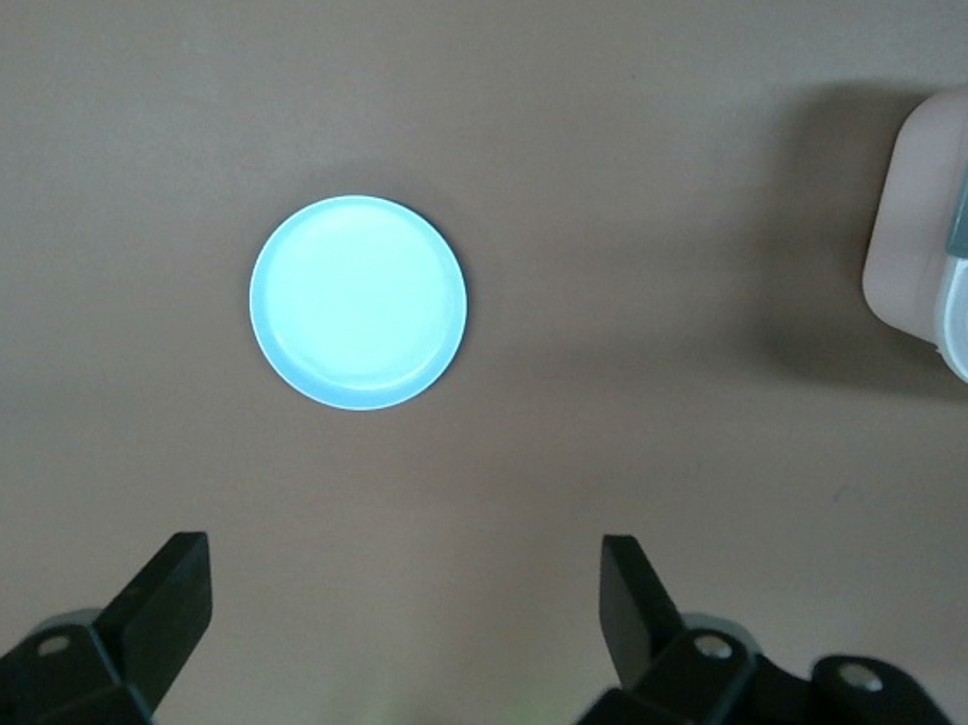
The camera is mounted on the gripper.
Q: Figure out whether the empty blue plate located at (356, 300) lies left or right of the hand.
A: The empty blue plate located at (356, 300)? left.
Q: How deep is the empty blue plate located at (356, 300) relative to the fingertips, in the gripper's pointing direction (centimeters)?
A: 42.3 cm.
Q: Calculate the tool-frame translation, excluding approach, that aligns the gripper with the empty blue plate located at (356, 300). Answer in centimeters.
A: It's 6.9 cm left and 4.5 cm up.
